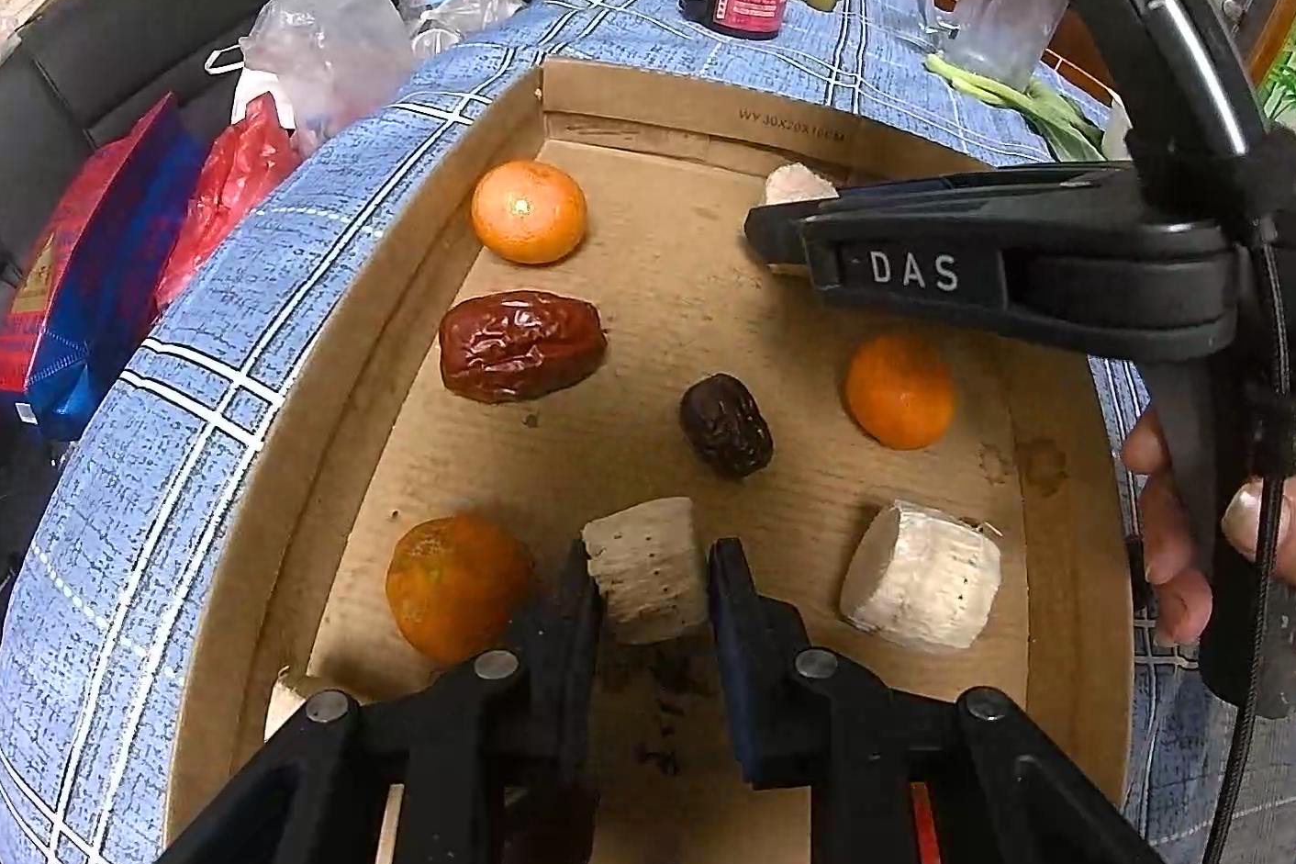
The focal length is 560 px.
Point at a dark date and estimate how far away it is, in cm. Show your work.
Pixel: (723, 421)
Endpoints: (702, 381), (748, 474)
Span in the image = sqrt((748 - 702)^2 + (474 - 381)^2) = 104 px
Real span ≈ 2.6 cm
Distance from the camera = focal length * real span / span in the image = 560 * 2.6 / 104 = 14.0 cm
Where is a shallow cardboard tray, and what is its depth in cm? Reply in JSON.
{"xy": [372, 450], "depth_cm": 13.5}
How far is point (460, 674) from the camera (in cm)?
7.3
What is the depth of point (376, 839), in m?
0.054
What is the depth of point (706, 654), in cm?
12.1
